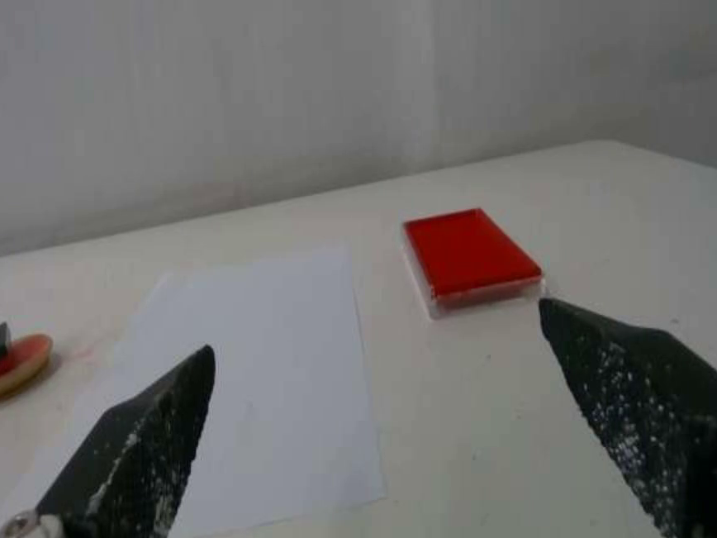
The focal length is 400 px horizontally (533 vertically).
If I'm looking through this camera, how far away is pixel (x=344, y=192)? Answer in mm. Approx. 588 millimetres.
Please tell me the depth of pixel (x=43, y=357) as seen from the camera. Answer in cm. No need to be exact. Approx. 30 centimetres.
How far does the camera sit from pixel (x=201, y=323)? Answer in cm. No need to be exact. Approx. 34 centimetres.
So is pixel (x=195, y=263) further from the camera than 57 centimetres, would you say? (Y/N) N.
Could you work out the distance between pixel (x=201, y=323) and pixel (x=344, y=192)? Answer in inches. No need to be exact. Approx. 12 inches.
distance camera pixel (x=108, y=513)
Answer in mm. Approx. 71 millimetres.
